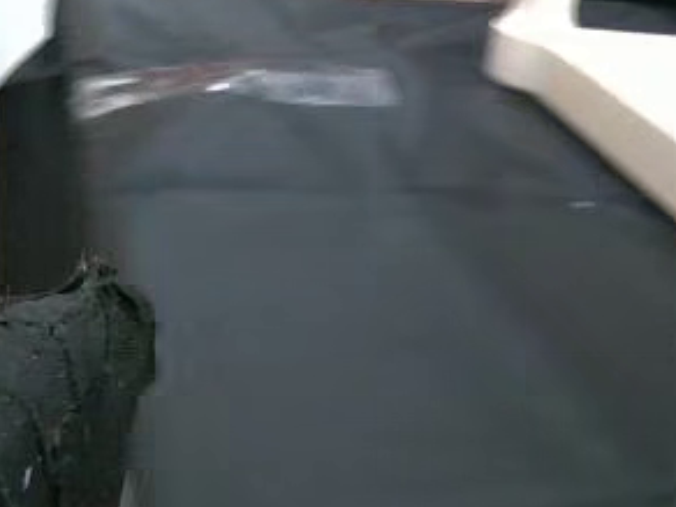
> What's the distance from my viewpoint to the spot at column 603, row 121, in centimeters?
52.9
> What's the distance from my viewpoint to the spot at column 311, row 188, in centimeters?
44.7
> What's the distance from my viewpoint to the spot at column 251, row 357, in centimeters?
33.2
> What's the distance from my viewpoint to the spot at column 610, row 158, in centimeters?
52.3
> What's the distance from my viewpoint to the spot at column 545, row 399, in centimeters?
33.5
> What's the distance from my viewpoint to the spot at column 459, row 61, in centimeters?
63.9
